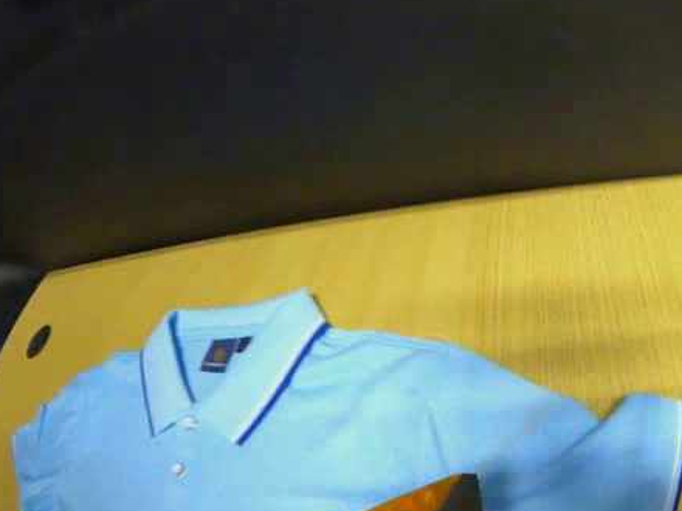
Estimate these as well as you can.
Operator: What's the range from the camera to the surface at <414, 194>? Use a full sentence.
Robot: The surface at <414, 194> appears at a camera distance of 365 millimeters.
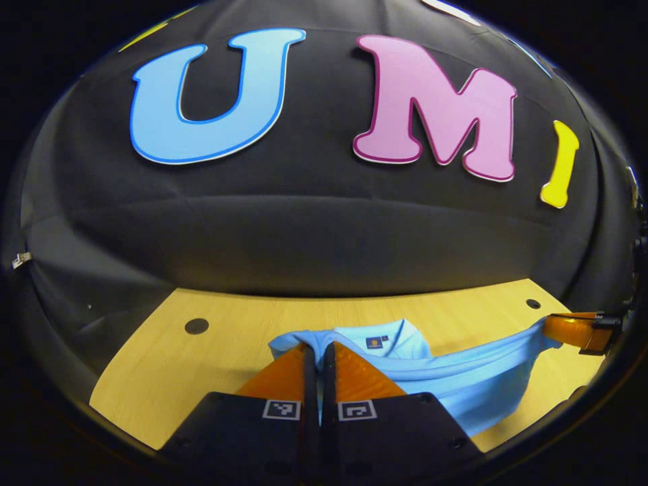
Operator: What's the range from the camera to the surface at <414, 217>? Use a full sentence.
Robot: The surface at <414, 217> appears at a camera distance of 357 millimeters.
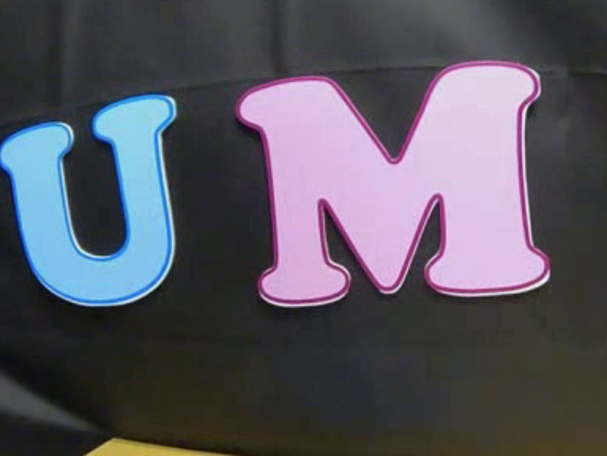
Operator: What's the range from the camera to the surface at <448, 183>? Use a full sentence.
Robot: The surface at <448, 183> appears at a camera distance of 522 millimeters.
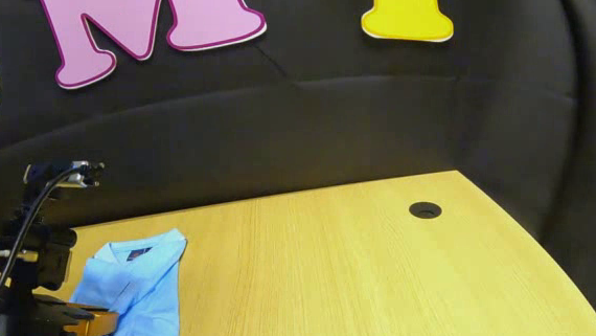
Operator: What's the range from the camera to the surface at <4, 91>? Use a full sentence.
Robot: The surface at <4, 91> appears at a camera distance of 411 millimeters.
